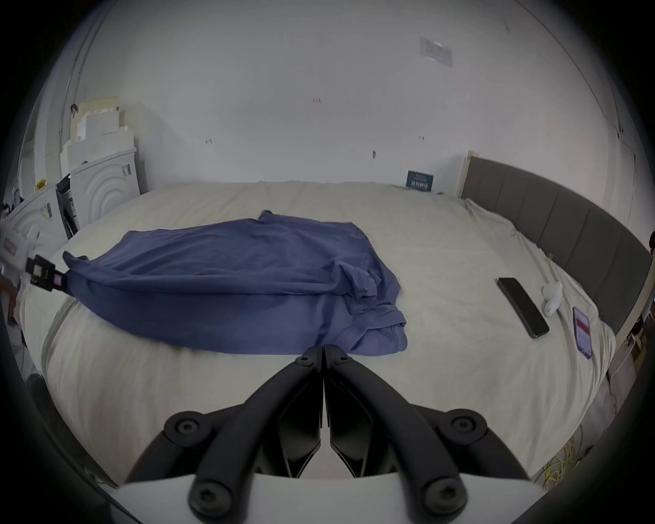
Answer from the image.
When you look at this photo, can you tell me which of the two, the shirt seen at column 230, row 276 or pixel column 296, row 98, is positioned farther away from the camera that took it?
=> Probably pixel column 296, row 98.
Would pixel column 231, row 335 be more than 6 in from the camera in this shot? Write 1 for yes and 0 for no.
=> 1
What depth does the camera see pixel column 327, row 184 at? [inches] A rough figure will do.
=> It's roughly 35 in from the lens.
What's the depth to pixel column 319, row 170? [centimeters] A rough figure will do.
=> It's about 102 cm away.
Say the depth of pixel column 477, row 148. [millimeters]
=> Approximately 884 mm.
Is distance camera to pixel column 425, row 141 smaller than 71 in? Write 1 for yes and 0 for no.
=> 1
